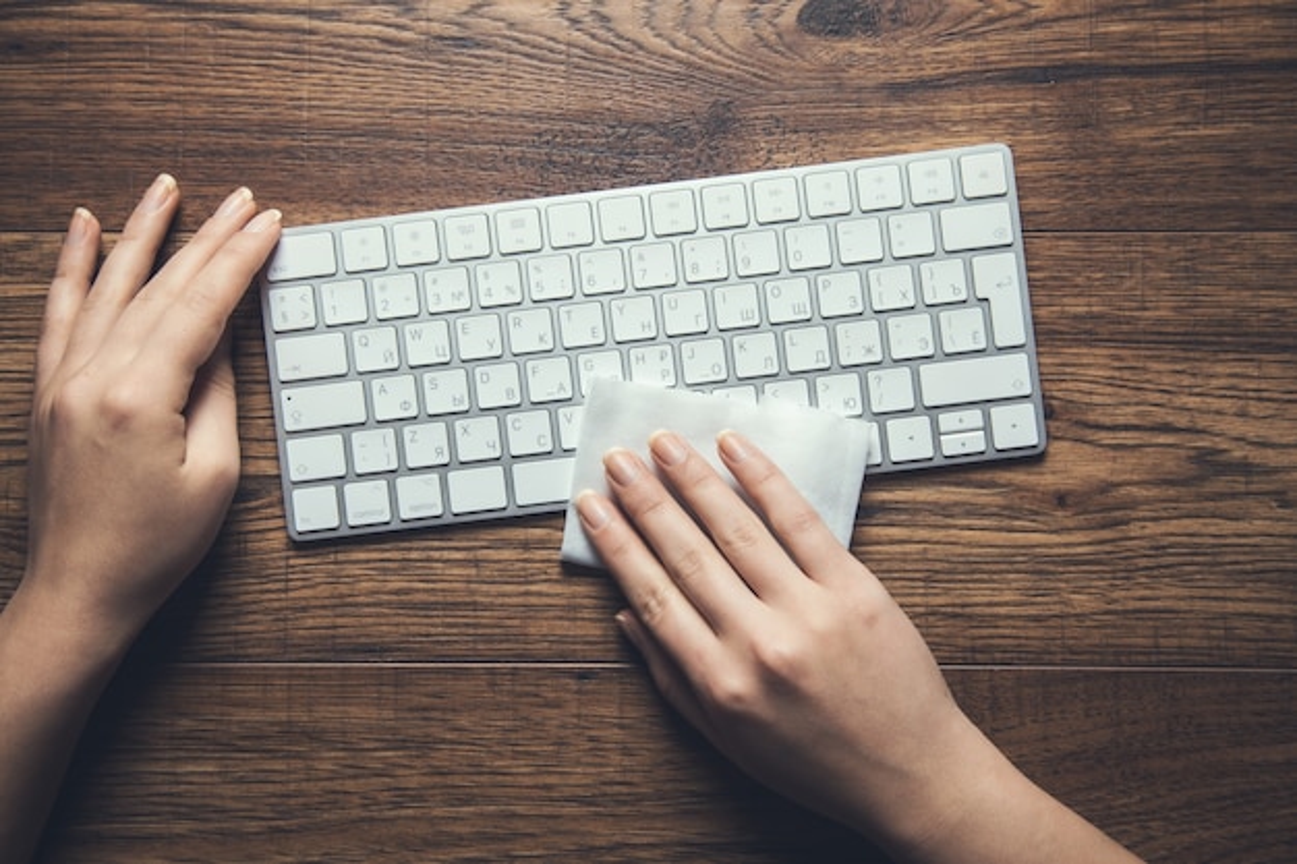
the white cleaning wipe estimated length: 106 millimetres
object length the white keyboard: 278 millimetres
